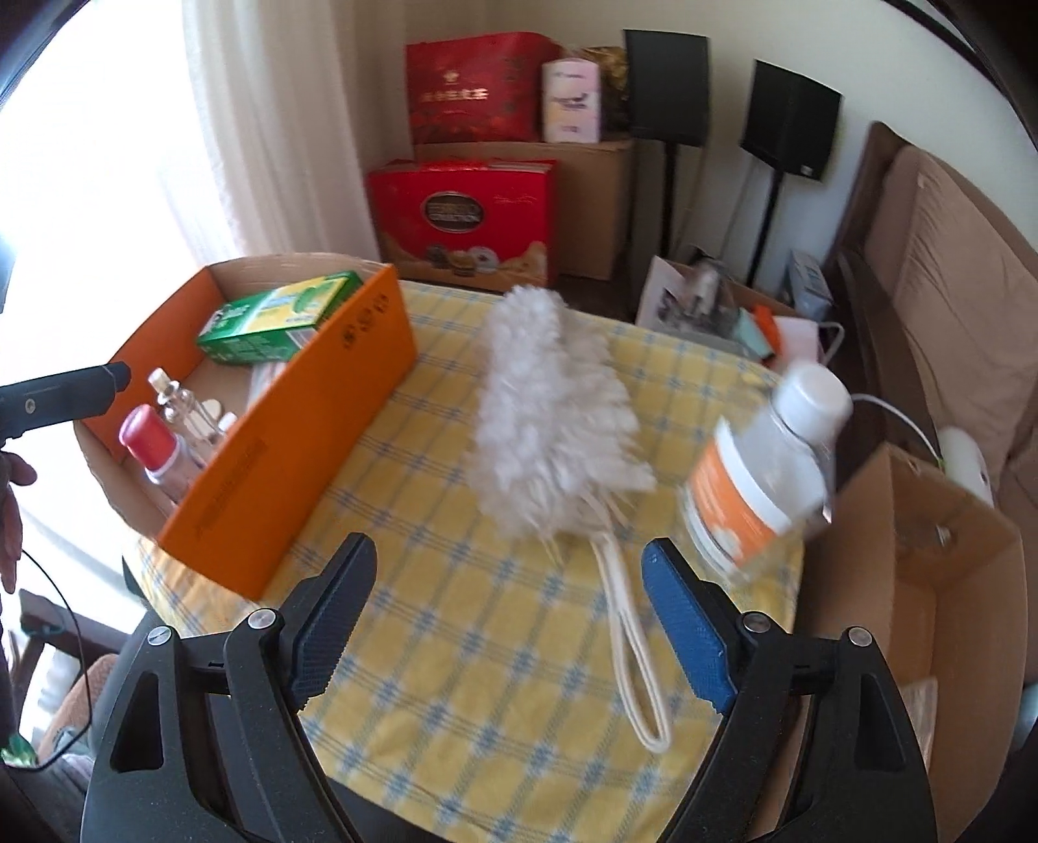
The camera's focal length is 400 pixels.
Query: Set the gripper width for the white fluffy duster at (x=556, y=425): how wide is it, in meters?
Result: 0.088
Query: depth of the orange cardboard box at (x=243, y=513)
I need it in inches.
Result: 7.0
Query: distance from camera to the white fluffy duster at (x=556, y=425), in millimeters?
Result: 205
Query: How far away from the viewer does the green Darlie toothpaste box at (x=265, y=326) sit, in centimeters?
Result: 25.7
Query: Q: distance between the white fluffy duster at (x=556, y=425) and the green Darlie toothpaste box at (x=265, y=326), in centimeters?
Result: 23.1
